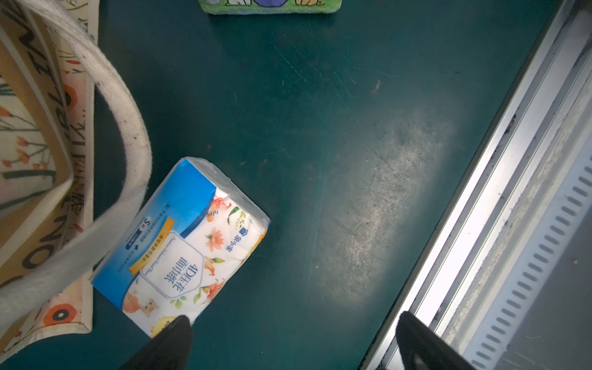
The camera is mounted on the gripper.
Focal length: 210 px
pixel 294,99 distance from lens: 0.219 meters
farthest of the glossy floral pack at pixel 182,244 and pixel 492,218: pixel 492,218
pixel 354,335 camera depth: 0.239 meters
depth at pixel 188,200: 0.156 meters
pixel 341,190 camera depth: 0.227 meters
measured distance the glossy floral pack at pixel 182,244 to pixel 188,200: 0.030 meters
